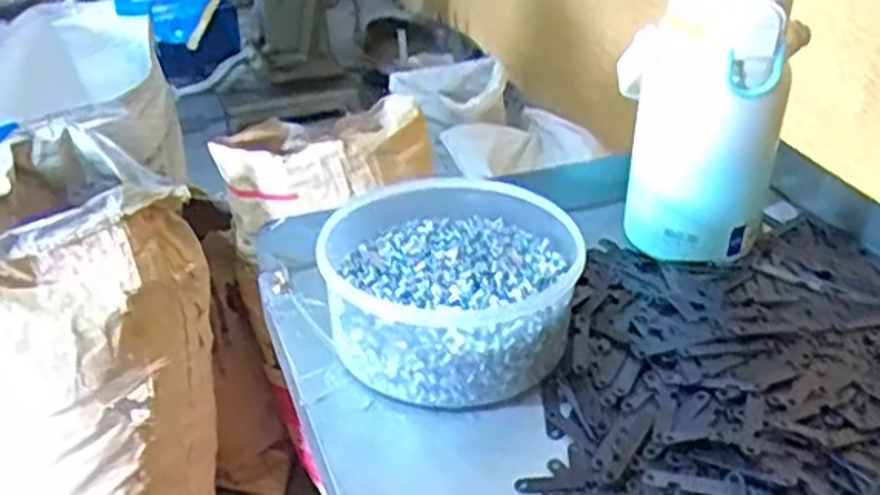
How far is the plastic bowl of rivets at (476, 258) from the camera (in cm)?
53.5
